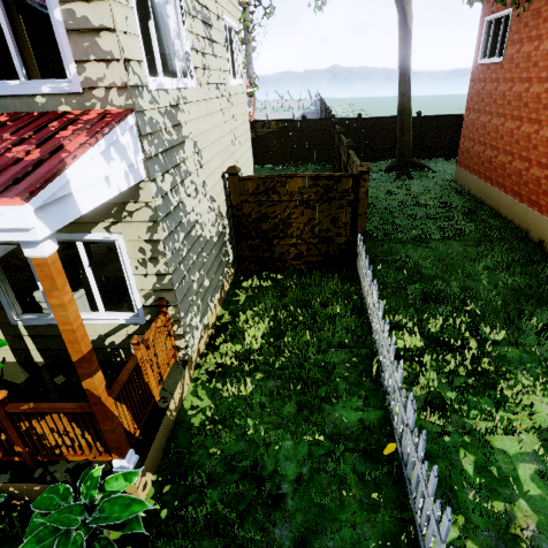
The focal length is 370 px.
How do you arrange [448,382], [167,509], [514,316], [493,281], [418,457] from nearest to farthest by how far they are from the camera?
1. [418,457]
2. [167,509]
3. [448,382]
4. [514,316]
5. [493,281]

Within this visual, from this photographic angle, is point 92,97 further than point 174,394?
No

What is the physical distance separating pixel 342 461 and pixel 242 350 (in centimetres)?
265

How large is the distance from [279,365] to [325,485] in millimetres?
2019

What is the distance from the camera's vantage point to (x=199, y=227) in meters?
6.41

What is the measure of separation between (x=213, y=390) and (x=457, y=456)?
344cm

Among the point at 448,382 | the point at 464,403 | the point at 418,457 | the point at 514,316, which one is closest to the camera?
the point at 418,457

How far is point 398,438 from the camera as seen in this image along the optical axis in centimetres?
447

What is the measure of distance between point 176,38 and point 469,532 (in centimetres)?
759

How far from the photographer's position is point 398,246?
32.7 ft

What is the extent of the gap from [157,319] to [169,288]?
45 cm

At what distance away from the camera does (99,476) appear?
3.89m

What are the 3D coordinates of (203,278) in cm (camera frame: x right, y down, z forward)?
(-121, 8, 653)

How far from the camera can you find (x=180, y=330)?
18.2 ft

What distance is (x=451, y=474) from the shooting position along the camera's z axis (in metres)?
4.14

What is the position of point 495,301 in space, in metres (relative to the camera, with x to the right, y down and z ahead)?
(4.48, 0.55, 7.10)

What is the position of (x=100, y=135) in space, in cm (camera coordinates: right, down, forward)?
(-158, -127, 354)

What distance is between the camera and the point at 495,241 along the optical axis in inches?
386

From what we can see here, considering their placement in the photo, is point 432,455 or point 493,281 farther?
point 493,281

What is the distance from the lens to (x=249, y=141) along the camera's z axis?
1158cm

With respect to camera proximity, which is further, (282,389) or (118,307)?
(118,307)

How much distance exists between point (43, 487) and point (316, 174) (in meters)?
6.64

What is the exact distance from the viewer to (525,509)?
3722 millimetres
